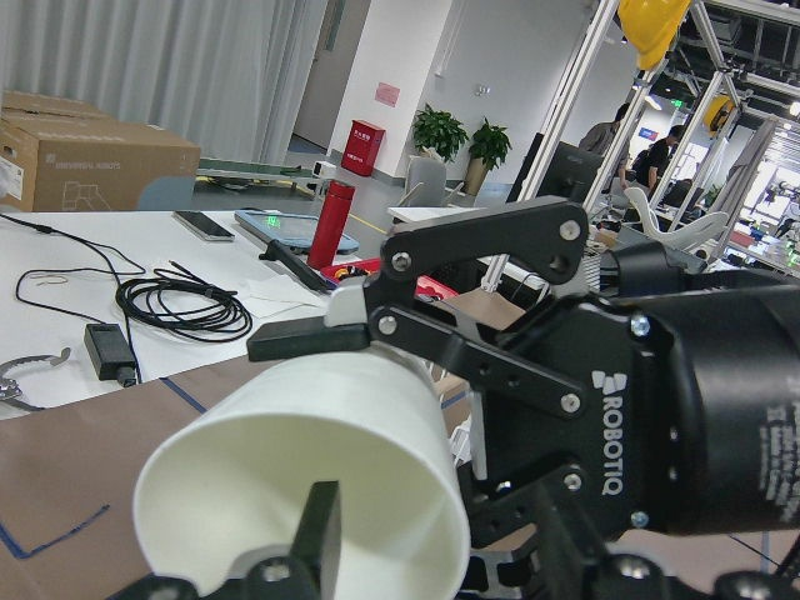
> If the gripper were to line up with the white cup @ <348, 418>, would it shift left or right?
left
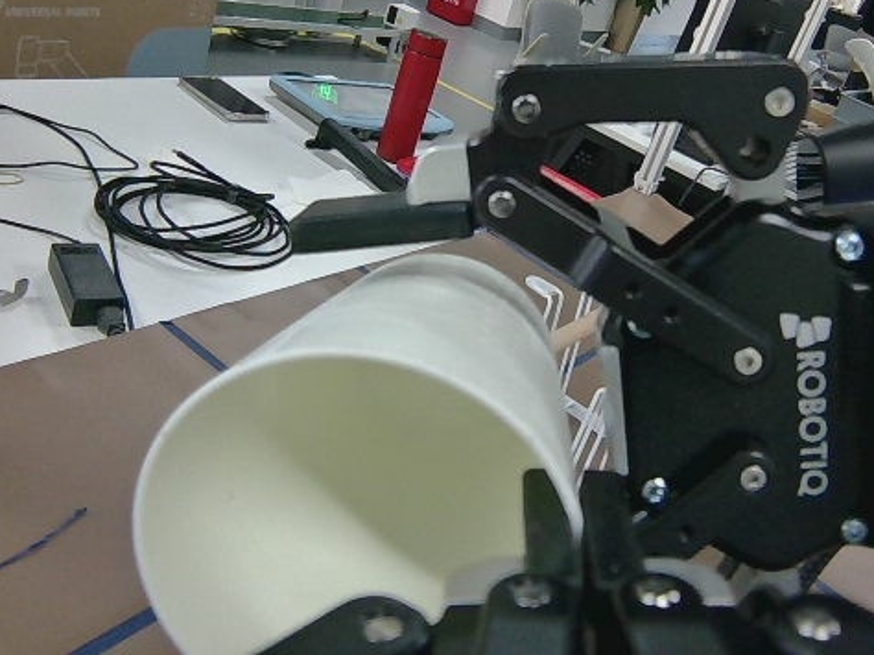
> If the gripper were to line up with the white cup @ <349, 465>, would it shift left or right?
left
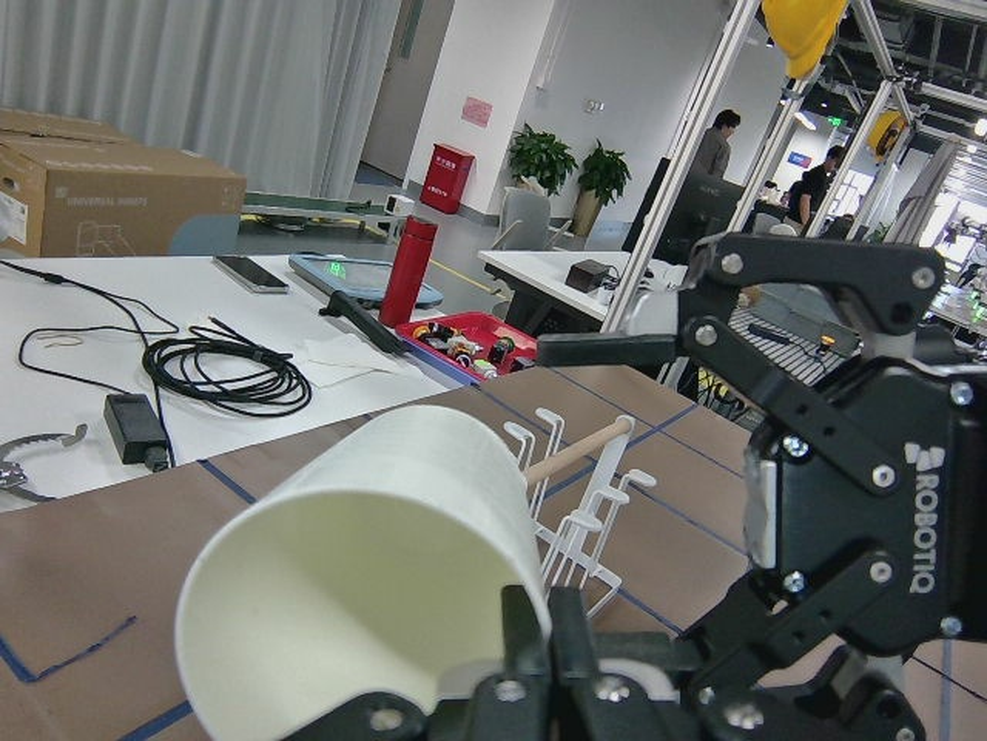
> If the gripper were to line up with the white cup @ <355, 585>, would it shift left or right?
left
